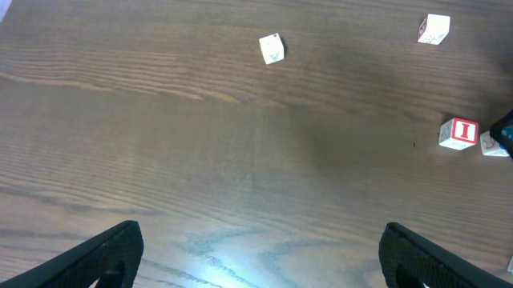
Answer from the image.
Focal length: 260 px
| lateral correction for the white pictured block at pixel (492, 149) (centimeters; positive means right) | 30.7 |
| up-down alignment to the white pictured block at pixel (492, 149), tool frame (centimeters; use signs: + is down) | 8.3 |
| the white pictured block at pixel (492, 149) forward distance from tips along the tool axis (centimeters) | 23.1 |
